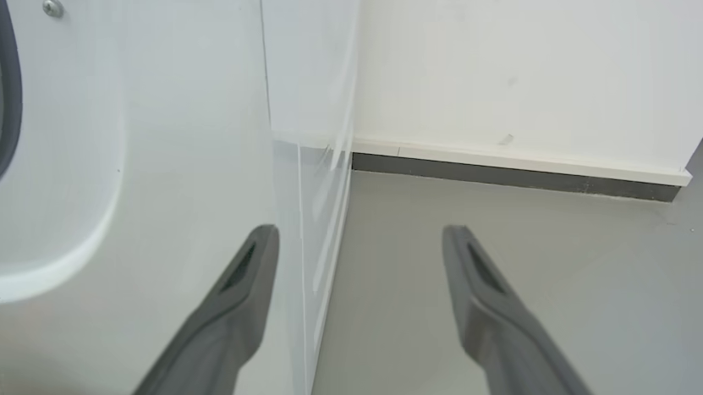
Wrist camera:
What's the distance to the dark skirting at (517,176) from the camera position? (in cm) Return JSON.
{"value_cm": 88.3}
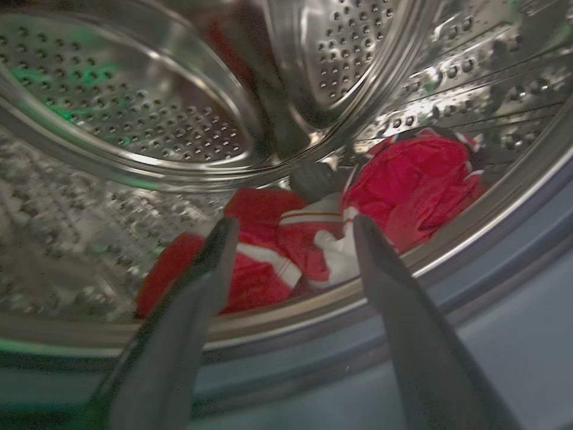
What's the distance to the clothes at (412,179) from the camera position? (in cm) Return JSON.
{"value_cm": 23.7}
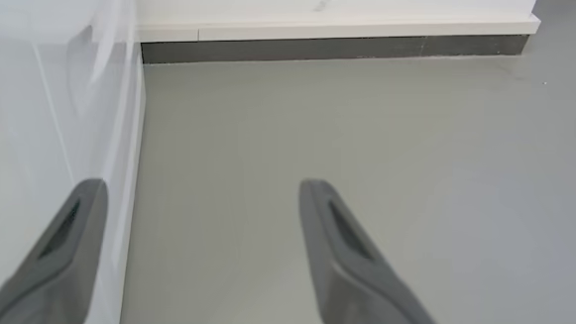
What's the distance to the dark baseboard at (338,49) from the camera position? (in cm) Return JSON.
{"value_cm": 91.0}
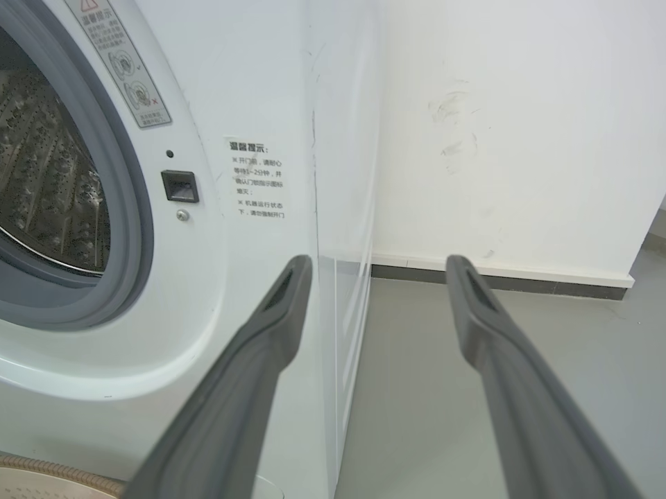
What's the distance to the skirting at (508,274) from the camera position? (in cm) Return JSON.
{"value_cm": 86.3}
